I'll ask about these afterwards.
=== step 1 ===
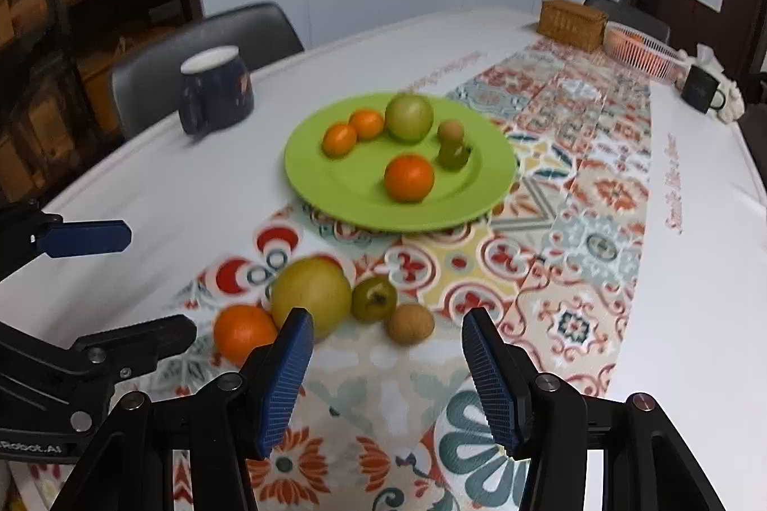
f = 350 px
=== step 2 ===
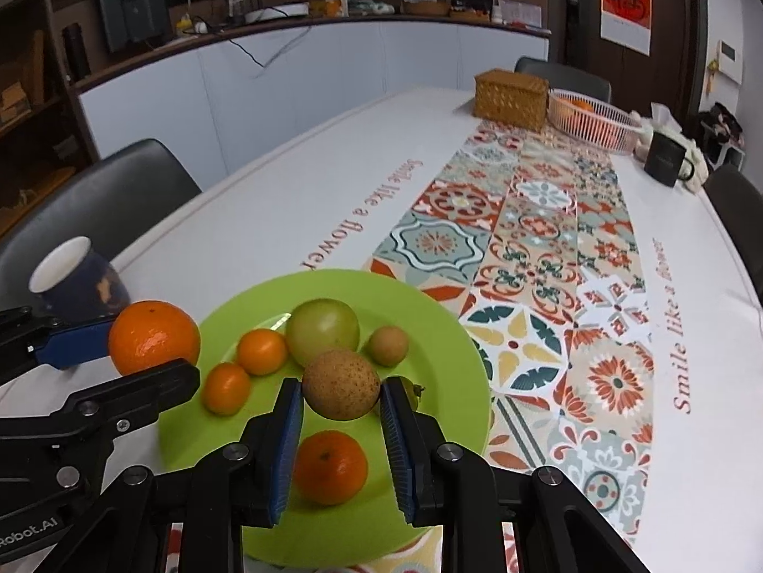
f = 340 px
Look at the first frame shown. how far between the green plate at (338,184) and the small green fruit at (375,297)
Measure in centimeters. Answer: The distance is about 12.6 cm.
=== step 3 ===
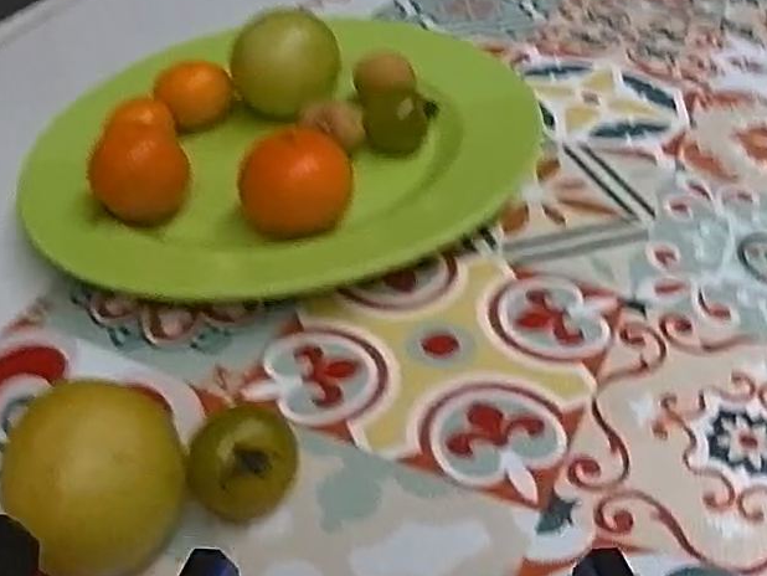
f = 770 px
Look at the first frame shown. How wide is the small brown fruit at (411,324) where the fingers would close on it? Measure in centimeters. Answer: Close to 2.5 cm.
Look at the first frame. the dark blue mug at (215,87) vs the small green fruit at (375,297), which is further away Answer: The dark blue mug is farther.
